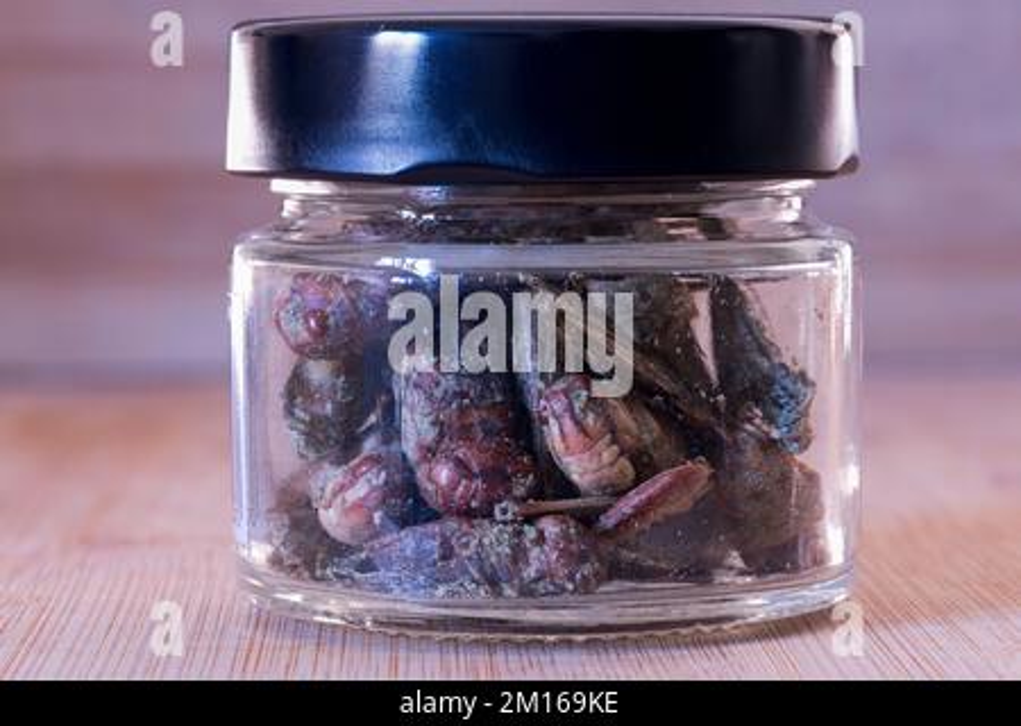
width across the glass jar:
2.8 in.
the jar base length estimate:
2.5 in.
the dark green dried piece at (479, 559) measured width:
0.3 in.
the black metal lid at (541, 98) len:
2.6 in.
